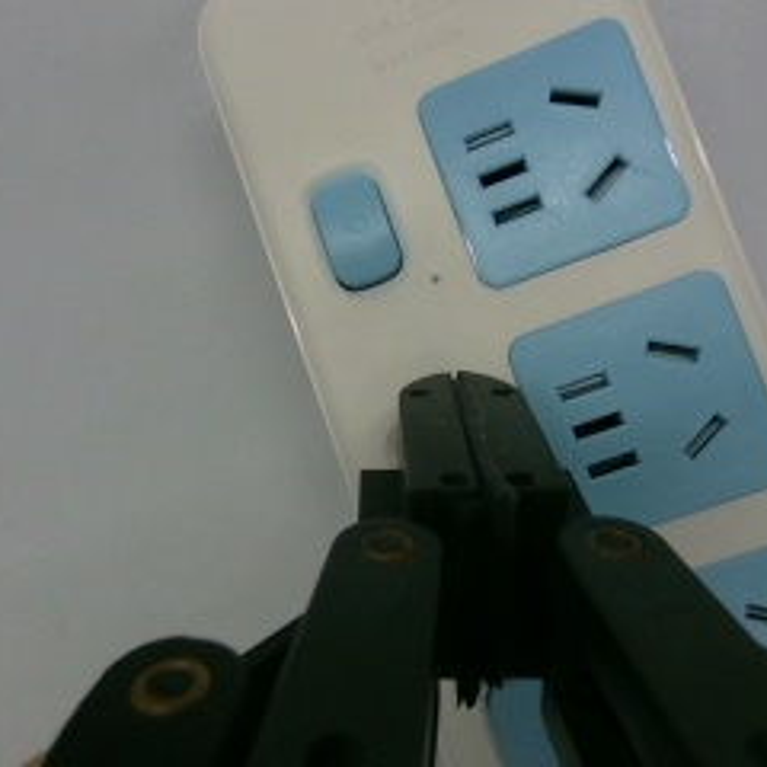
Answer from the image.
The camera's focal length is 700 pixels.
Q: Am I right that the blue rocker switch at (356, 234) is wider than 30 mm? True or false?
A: false
